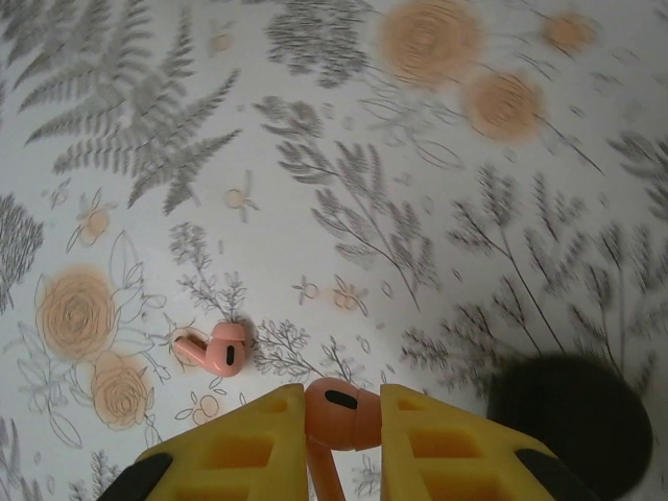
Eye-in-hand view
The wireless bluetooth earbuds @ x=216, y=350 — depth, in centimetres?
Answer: Roughly 15.7 centimeters.
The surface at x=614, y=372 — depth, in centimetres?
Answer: Roughly 14.4 centimeters.
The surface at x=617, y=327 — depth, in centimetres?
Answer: Roughly 14.6 centimeters.
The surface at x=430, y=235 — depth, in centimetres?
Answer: Roughly 16.0 centimeters.
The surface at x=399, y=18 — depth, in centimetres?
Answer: Roughly 17.1 centimeters.
